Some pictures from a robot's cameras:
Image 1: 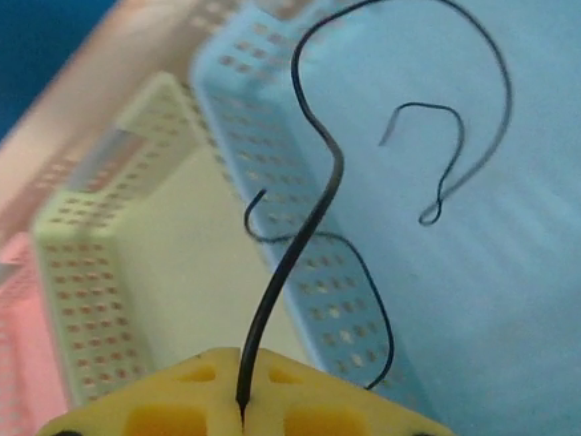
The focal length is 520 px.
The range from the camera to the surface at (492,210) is 30.2 cm.
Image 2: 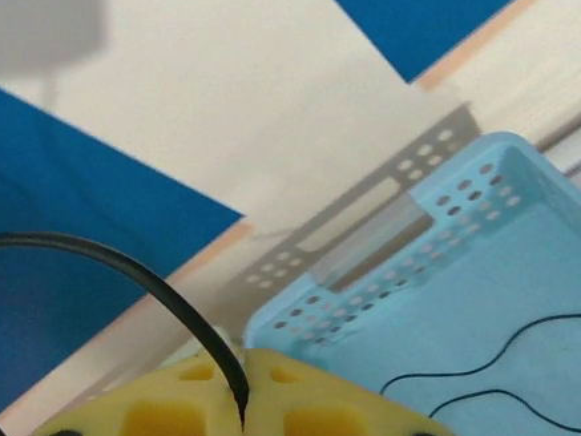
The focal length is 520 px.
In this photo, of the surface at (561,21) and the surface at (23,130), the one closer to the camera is the surface at (23,130).
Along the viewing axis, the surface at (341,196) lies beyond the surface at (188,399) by 27.5 cm.
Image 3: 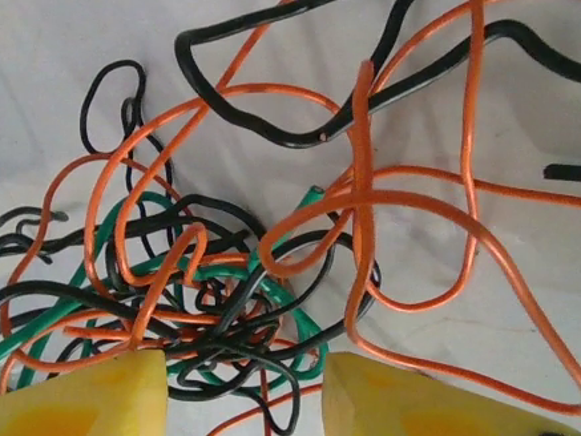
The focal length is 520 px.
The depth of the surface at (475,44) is 9.0 cm.
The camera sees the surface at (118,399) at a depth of 7.1 cm.
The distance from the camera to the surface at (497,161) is 10.4 cm.
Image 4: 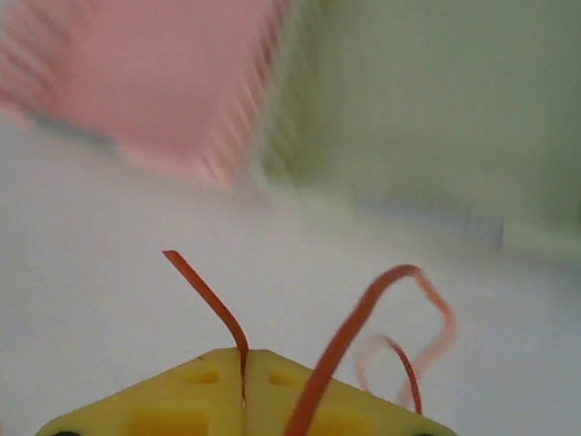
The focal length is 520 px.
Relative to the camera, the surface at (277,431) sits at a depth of 6.7 cm.
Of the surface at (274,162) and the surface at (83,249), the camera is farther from the surface at (83,249).
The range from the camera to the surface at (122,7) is 45.4 cm.
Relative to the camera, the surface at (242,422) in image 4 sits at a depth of 6.8 cm.
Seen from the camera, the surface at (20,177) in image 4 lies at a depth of 44.3 cm.
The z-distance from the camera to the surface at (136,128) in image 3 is 16.0 cm.
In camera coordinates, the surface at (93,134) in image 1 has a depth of 42.5 cm.
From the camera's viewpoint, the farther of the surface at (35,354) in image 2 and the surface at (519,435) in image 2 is the surface at (35,354) in image 2.
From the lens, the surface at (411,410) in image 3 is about 7.5 cm away.
